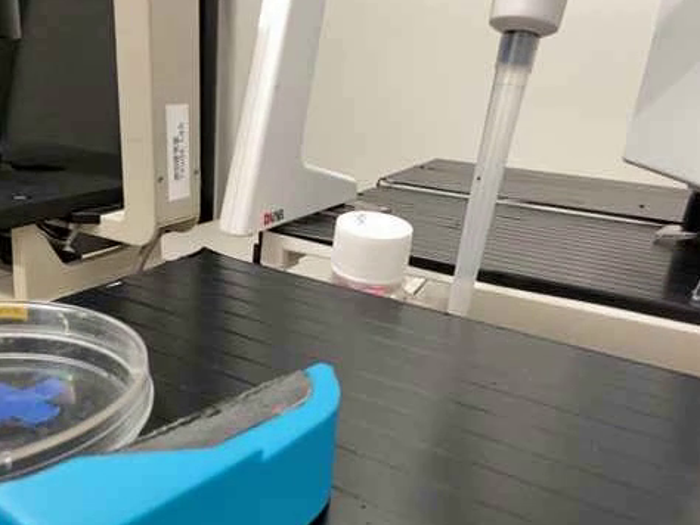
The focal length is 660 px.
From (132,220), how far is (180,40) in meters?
0.103

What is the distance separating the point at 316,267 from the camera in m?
0.437

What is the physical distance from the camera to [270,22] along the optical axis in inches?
15.54

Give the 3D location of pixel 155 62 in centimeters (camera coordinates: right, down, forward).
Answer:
(-10.3, -10.6, 35.5)

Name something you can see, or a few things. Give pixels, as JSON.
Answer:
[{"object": "blue cross", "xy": [12, 409]}]

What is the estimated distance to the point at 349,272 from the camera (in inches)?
13.45

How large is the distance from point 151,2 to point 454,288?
214 millimetres

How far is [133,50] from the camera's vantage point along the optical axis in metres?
0.351

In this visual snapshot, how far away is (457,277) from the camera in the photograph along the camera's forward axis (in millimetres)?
352

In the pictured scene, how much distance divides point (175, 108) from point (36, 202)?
3.66 inches

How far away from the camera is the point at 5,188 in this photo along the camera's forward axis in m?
0.395

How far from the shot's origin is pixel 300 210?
46.0cm

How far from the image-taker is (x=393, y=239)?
0.336 metres

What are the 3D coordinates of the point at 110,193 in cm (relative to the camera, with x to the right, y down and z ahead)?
(-15.0, -4.3, 41.4)

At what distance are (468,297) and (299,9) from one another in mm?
198
